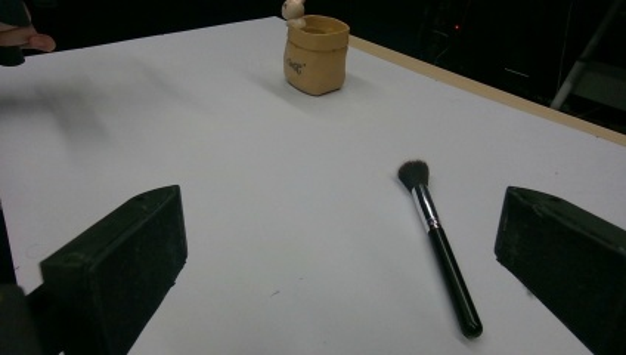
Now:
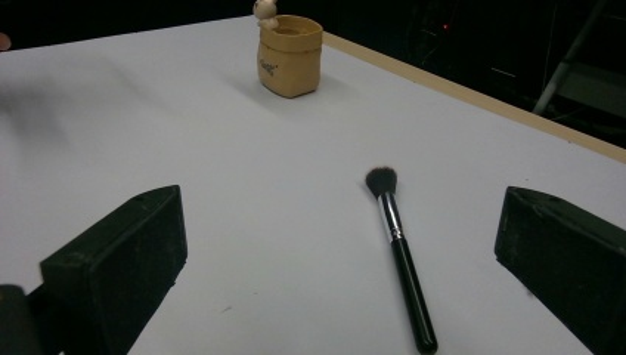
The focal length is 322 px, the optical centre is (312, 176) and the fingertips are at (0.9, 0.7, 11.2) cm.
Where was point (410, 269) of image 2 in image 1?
[450, 256]
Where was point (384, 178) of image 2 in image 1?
[417, 171]
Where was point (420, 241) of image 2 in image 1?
[455, 231]
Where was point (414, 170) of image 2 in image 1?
[444, 163]
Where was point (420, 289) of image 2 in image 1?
[460, 275]
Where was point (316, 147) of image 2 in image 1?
[346, 142]
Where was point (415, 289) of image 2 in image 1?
[456, 275]
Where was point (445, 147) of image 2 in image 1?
[472, 141]
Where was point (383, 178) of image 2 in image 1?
[415, 171]
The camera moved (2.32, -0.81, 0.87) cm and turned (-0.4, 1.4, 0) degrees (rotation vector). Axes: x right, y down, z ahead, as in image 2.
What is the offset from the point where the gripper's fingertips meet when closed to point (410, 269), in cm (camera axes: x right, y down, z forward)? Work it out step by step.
In image 1: (450, 256)
Lens distortion: small
With the camera's turn undone = (450, 256) rotated by (0.4, -1.4, 0) degrees = (441, 253)
Parallax in x = 441 - 410 = 31 px
Pixels from centre = 441 - 312 = 129 px
Depth = (focal length * move right - pixels from centre * move ahead) / parallax = (322 * 2.32 - 129 * 0.87) / 31 = (747.04 - 112.23) / 31 = 634.81 / 31 = 20.5 cm
Right of the camera = (x - centre x) * depth / focal length = (410 - 312) * 20.5 / 322 = 6.2 cm
Down from the camera = (y - centre y) * depth / focal length = (269 - 176) * 20.5 / 322 = 5.9 cm
Offset = (right, down, depth) - fingertips = (6.2, 5.9, 20.5) - (0.9, 0.7, 11.2) = (5.3, 5.2, 9.3) cm
If I closed now, would that point be between the fingertips? no
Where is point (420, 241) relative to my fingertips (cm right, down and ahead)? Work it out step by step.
In image 1: (455, 231)
Lens distortion: small
With the camera's turn undone = (455, 231) rotated by (0.4, -1.4, 0) degrees = (446, 228)
Parallax in x = 446 - 420 = 26 px
Pixels from centre = 446 - 312 = 134 px
Depth = (focal length * move right - pixels from centre * move ahead) / parallax = (322 * 2.32 - 134 * 0.87) / 26 = (747.04 - 116.58) / 26 = 630.46 / 26 = 24.2 cm
Right of the camera = (x - centre x) * depth / focal length = (420 - 312) * 24.2 / 322 = 8.1 cm
Down from the camera = (y - centre y) * depth / focal length = (241 - 176) * 24.2 / 322 = 4.9 cm
Offset = (right, down, depth) - fingertips = (8.1, 4.9, 24.2) - (0.9, 0.7, 11.2) = (7.2, 4.2, 13.0) cm
If I closed now, would that point be between the fingertips? no
